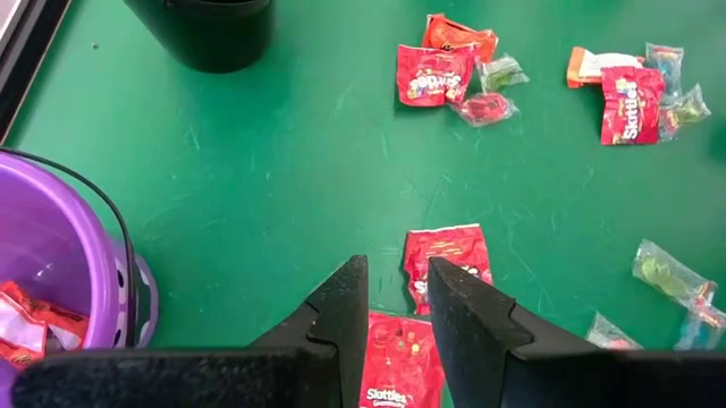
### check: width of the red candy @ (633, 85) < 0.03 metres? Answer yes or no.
no

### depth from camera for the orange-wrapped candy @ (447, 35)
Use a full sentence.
The orange-wrapped candy @ (447, 35) sits 0.361 metres from the camera.

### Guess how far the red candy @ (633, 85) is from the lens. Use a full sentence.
The depth of the red candy @ (633, 85) is 0.369 metres.

